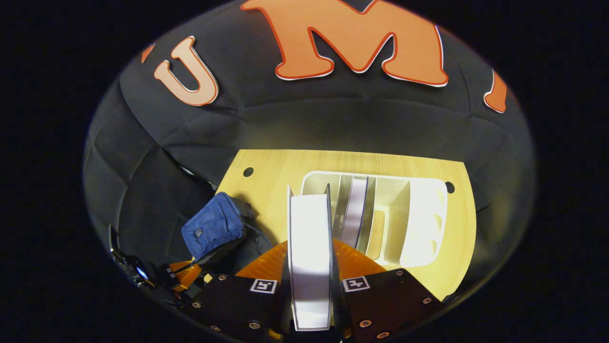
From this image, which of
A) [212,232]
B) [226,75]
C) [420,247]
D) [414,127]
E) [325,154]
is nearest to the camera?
[420,247]

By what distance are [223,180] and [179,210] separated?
1.886 ft

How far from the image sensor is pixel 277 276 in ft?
0.265

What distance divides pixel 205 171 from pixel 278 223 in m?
0.611

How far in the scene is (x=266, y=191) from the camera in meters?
0.570

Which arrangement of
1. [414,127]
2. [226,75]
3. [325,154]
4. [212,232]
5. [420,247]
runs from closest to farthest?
[420,247] → [226,75] → [414,127] → [212,232] → [325,154]

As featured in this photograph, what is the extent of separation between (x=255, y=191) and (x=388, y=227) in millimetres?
500

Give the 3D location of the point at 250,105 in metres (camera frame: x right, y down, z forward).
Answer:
(-0.154, -0.223, 0.370)

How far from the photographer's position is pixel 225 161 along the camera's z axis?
0.758 m

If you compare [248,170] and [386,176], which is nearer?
[386,176]

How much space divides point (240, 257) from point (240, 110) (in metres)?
0.518

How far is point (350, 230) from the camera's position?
0.221 metres

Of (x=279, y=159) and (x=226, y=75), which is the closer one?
(x=226, y=75)

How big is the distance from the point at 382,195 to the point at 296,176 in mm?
320

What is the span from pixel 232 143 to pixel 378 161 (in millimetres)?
639

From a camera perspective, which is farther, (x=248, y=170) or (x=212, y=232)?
(x=248, y=170)

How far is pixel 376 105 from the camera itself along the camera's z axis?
293 mm

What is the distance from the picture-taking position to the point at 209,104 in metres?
0.368

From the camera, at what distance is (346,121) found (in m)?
0.387

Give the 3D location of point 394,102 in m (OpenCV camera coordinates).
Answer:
(0.203, -0.187, 0.266)

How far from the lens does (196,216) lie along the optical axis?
1.470 ft

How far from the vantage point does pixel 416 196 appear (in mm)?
267

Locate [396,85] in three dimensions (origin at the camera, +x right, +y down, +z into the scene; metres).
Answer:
(0.184, -0.206, 0.218)
